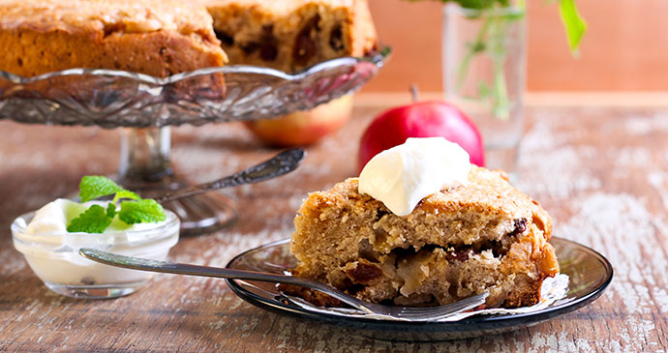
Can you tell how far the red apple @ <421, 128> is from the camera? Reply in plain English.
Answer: The red apple @ <421, 128> is at a depth of 74.6 centimetres.
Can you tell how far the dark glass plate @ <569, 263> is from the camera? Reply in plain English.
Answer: The dark glass plate @ <569, 263> is at a depth of 58.1 centimetres.
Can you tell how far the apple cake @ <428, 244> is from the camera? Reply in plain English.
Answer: The apple cake @ <428, 244> is at a depth of 54.6 centimetres.
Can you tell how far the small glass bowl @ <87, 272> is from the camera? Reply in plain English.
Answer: The small glass bowl @ <87, 272> is at a depth of 58.2 centimetres.
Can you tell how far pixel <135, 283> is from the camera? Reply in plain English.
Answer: Pixel <135, 283> is at a depth of 59.6 centimetres.
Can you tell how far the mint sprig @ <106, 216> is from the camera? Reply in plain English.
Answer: The mint sprig @ <106, 216> is at a depth of 58.7 centimetres.
